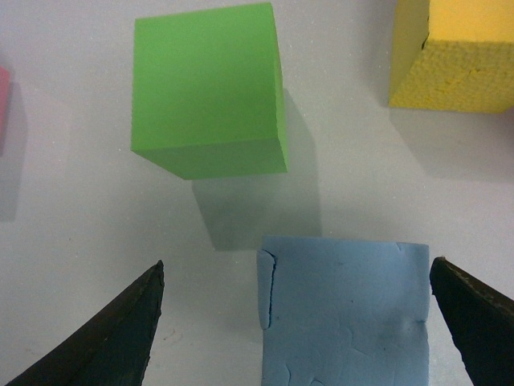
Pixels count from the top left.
Checking alignment with the yellow cube located at (454,56): does the arm go left or right?
(A) left
(B) right
(B) right

Checking alignment with the green cube located at (207,100): does the arm go left or right?
(A) right
(B) left
(B) left

Along the approach direction, how far is the green cube located at (207,100) past the fingertips?
(A) 61 mm
(B) 90 mm
(C) 42 mm
(A) 61 mm

From the fingertips, how far forward (along the gripper axis) is the yellow cube located at (454,56)?
(A) 124 mm
(B) 69 mm
(B) 69 mm

